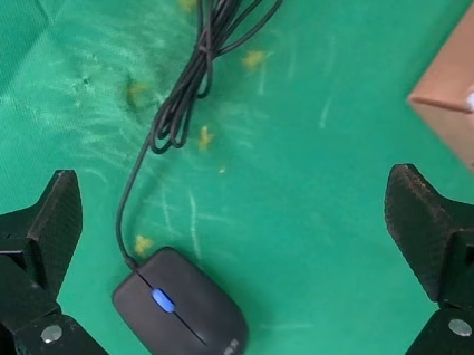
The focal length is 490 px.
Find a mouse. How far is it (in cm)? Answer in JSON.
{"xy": [176, 309], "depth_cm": 30.9}
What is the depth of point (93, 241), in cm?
28.7
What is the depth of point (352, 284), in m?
0.390
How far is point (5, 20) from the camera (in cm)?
23.4
